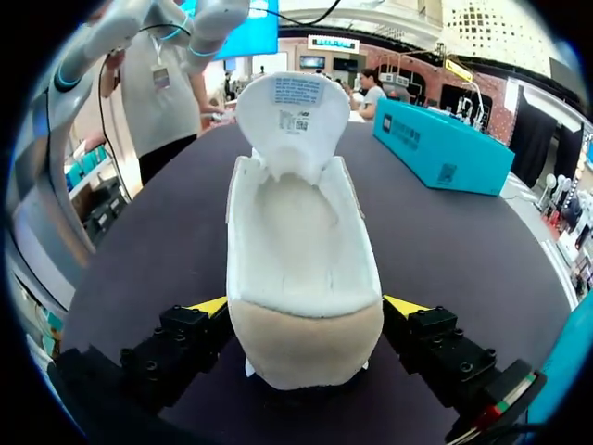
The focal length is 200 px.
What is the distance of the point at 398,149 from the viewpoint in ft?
1.443

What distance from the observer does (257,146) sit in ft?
0.422

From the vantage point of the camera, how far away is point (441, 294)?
0.555 ft

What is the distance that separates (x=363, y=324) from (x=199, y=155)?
56.2cm

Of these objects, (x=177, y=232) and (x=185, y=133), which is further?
(x=185, y=133)

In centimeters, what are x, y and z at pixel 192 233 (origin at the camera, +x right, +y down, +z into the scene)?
(-16.0, 0.7, 23.2)

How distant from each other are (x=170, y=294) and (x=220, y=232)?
0.105 metres

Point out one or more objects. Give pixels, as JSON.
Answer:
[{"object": "shoe", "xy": [301, 269]}]

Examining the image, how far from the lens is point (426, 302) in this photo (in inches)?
6.46

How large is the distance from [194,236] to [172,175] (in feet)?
0.870

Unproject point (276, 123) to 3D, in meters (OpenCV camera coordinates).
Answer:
(-0.023, -0.072, 0.120)

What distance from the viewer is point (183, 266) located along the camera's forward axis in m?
0.192

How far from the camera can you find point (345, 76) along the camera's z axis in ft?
16.882

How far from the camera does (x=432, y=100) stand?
471.4 cm

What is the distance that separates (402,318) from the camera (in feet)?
0.257

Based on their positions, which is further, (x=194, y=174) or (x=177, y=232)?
(x=194, y=174)

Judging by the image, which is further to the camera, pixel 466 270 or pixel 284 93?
pixel 466 270

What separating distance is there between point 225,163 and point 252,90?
342mm
